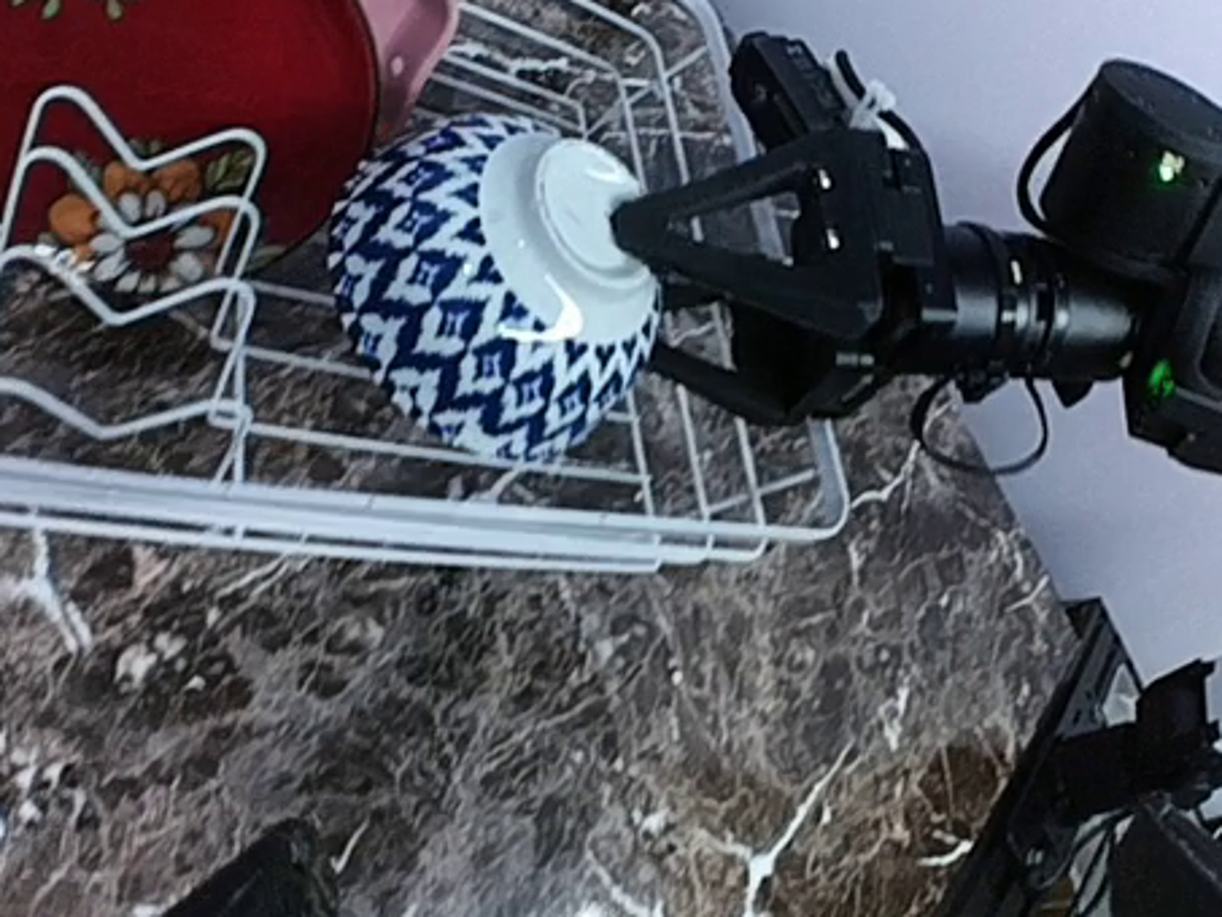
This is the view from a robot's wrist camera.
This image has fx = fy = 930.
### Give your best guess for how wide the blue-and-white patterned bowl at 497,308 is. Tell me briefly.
About 81 millimeters, judging by the image.

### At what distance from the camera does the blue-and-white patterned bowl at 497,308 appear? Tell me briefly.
Approximately 252 millimeters.

